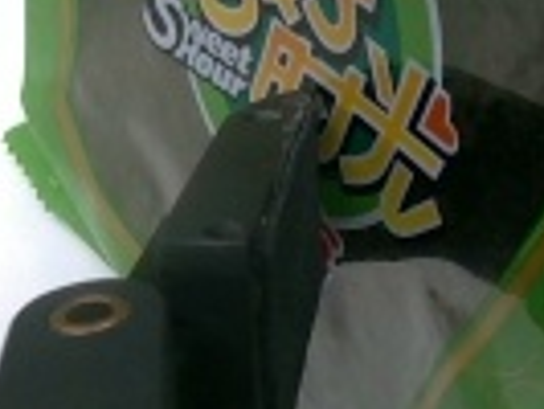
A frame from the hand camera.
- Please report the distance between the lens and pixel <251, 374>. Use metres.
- Estimated at 0.077 m.
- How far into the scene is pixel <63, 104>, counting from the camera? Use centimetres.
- I'd estimate 16.6 cm.
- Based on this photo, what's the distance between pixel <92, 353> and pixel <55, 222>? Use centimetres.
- Somewhere around 11.6 cm.
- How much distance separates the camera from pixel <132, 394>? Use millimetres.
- Depth: 65 mm.
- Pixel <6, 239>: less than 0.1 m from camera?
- no
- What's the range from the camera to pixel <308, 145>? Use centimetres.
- 9.1 cm.
